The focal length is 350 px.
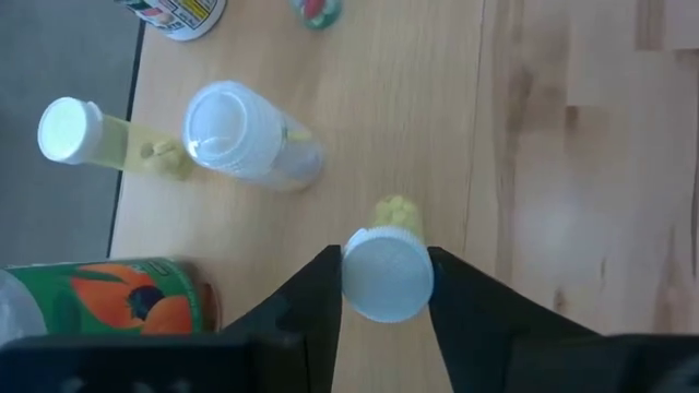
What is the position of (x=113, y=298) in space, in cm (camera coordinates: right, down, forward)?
(-8.8, 3.6, 12.9)

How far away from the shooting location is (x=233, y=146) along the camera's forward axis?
119 mm

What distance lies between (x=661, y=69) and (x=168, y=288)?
35.9 centimetres

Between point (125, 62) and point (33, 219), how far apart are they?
0.81 meters

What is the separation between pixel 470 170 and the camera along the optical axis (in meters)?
0.15

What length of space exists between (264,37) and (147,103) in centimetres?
8.2

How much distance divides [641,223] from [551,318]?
263 millimetres

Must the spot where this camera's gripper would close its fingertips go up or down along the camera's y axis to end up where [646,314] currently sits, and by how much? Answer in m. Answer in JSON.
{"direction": "down", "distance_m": 0.064}

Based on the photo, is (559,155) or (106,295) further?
(559,155)

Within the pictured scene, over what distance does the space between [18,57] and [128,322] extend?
2.29 m

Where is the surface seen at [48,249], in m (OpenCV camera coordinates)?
(-1.313, 0.215, 1.510)

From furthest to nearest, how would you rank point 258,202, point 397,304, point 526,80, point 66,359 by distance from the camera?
1. point 526,80
2. point 258,202
3. point 397,304
4. point 66,359

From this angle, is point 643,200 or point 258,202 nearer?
point 258,202

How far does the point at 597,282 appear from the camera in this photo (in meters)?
0.26

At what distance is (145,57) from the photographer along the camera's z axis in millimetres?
211

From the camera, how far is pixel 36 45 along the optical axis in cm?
165.7

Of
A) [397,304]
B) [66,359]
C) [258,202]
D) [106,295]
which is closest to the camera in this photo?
[66,359]

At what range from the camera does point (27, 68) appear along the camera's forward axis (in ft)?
5.44

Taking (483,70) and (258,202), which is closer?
(483,70)

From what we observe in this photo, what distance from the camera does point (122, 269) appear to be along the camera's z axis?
0.14 meters

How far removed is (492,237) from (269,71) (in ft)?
0.69

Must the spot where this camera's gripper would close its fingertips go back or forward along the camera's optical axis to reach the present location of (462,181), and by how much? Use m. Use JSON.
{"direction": "forward", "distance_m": 0.045}

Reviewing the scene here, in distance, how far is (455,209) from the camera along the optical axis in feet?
0.51

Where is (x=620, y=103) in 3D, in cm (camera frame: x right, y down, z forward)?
(20.6, -7.4, 26.9)

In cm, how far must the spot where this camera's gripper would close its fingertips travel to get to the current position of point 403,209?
5.1

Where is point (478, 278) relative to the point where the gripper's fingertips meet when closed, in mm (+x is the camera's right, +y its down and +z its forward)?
(19, -1, -28)

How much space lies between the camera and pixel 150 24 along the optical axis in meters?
0.21
